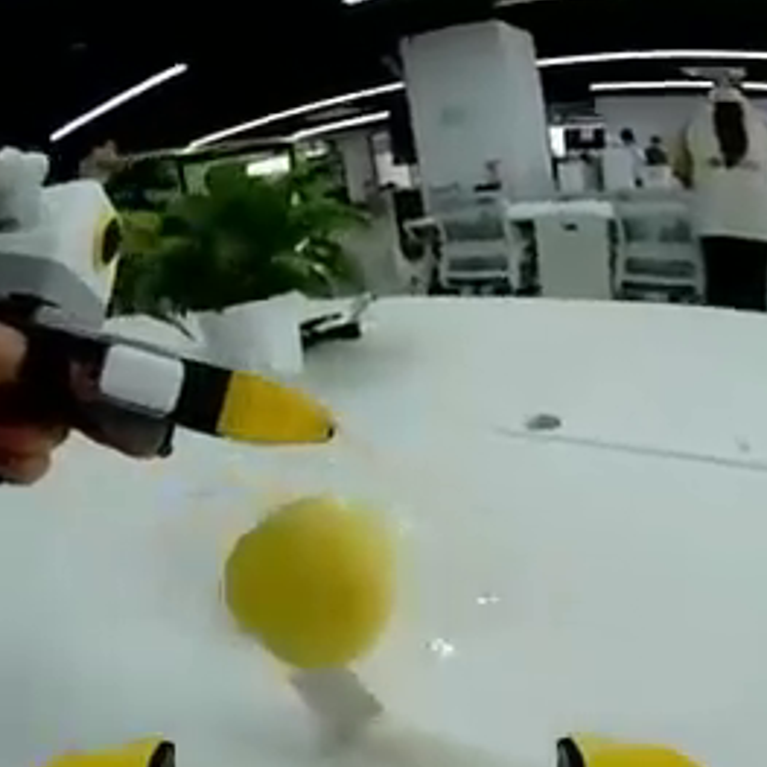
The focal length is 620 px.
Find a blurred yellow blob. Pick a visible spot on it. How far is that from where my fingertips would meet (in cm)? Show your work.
Where the fingertips would meet: pixel (417, 728), depth ≈ 12.8 cm
Blurred yellow blob: pixel (310, 581), depth ≈ 26.1 cm
Ahead = object depth - fingertip depth = 26.1 - 12.8 = 13.3 cm
Right of the fingertips ≈ -3.5 cm
Down from the fingertips ≈ -1.1 cm
Total distance = √(ahead² + right² + down²) = √(13.3² + (-3.5)² + (-1.1)²) = 13.8 cm
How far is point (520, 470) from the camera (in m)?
0.546
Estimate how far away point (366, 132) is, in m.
5.322
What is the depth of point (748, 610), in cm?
33.1
